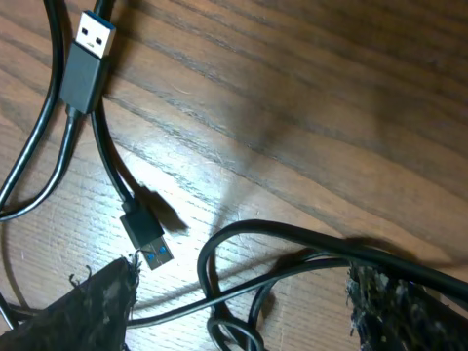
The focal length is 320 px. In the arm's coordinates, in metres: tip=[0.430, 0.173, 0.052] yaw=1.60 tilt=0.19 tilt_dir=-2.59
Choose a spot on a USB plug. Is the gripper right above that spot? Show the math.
USB plug: pixel (87, 66)
Going straight down, the gripper lands at: (245, 214)
Error right in the picture ≈ -0.061 m
Error up in the picture ≈ 0.067 m
Picture right, in the arm's axes = (cos(yaw), sin(yaw)) = (cos(1.60), sin(1.60)) = (-0.029, 1.000)
Picture up, in the arm's axes = (-sin(yaw), cos(yaw)) = (-1.000, -0.029)
Move = error right · picture right + error up · picture up = -0.061 · (-0.029, 1.000) + 0.067 · (-1.000, -0.029) = (-0.065, -0.063) m
Goal = tip + move = (0.430, 0.173) + (-0.065, -0.063) = (0.365, 0.110) m
Length of the move = √((-0.065)² + (-0.063)²) = 0.091 m
Lined up (within 0.02 m)? 0.091 ≥ 0.02, so no
